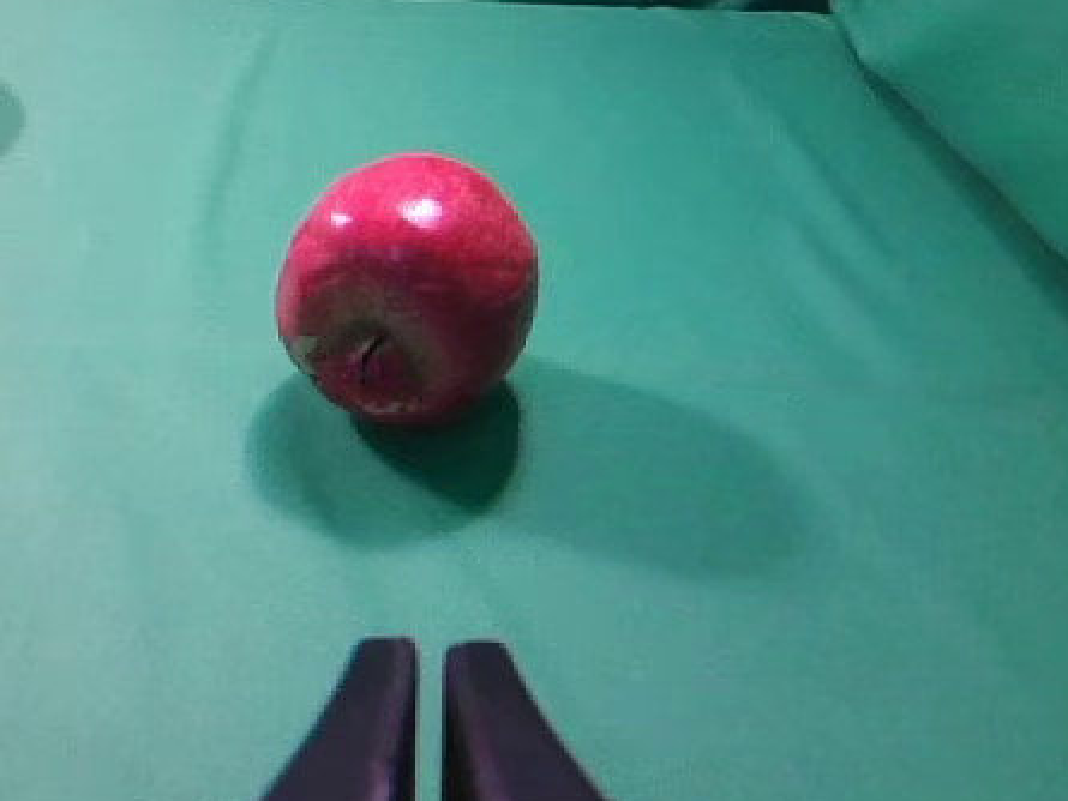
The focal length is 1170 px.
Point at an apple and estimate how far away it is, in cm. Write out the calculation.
Location: (409, 281)
Edge pixels: (315, 383), (503, 195)
Span in the image = √((503 - 315)² + (383 - 195)²) = 266 px
Real span ≈ 7.7 cm
Depth = focal length · real span / span in the image = 1170 · 7.7 / 266 = 33.9 cm
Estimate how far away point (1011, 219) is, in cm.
48.8
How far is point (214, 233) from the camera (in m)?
0.47
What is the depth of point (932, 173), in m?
0.52
